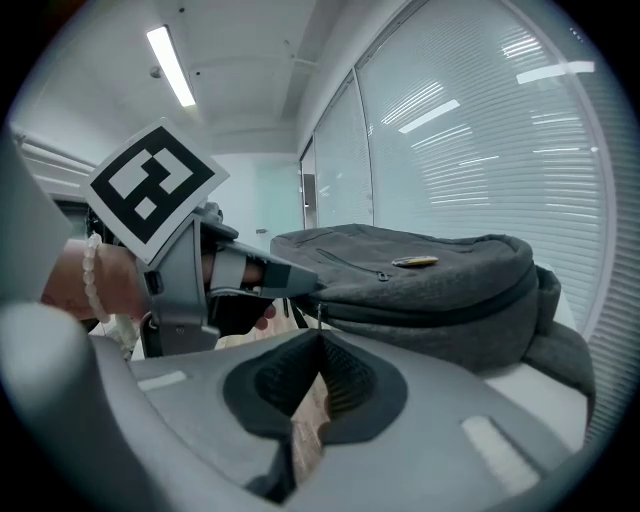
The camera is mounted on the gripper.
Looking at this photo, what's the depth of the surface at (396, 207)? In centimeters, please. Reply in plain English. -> About 79.5 cm from the camera.
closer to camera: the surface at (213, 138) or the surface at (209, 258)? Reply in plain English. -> The surface at (209, 258) is closer.
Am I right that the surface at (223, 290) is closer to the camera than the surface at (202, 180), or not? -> No
